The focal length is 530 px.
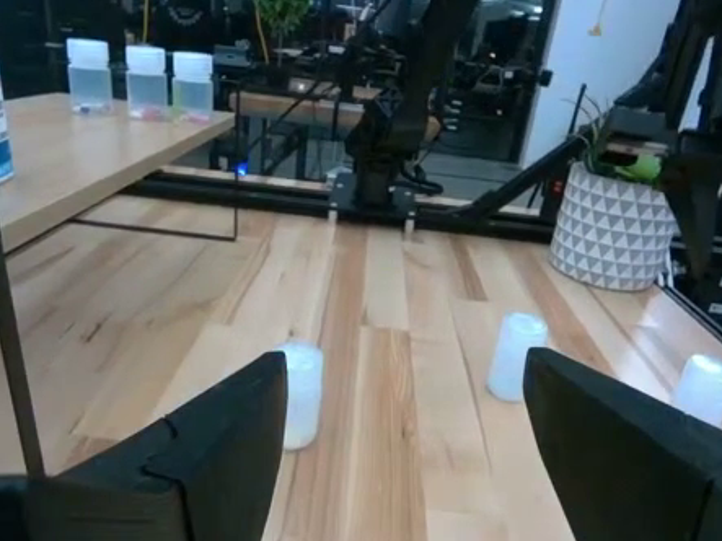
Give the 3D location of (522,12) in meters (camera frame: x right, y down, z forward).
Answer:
(1.172, -1.877, 3.865)

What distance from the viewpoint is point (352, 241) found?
0.675 meters

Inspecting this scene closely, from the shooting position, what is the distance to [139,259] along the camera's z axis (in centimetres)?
55.1

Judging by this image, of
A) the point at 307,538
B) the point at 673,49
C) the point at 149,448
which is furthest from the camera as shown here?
the point at 673,49

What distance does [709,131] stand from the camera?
1.138 ft

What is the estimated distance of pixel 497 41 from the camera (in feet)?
12.872

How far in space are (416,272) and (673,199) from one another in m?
0.286

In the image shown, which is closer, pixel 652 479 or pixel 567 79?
pixel 652 479

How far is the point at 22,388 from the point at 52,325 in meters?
0.205

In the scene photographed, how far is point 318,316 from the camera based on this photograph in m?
0.483

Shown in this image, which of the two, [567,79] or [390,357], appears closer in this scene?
[390,357]

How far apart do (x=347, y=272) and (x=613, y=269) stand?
0.313m

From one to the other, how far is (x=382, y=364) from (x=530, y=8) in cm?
414.7

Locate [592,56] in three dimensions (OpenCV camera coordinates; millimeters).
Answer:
(1719, -1592, 3945)

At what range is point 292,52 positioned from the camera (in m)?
2.223

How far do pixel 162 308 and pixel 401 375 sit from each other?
0.725 feet

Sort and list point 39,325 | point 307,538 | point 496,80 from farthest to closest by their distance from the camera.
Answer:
point 496,80, point 39,325, point 307,538

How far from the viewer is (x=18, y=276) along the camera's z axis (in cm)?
49.0

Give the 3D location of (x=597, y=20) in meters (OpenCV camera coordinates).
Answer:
(1.728, -1.830, 3.885)

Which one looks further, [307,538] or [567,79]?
[567,79]

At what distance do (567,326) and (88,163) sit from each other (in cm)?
43.9

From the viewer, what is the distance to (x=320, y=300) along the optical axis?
0.515 m

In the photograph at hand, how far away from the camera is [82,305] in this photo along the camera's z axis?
0.453 m
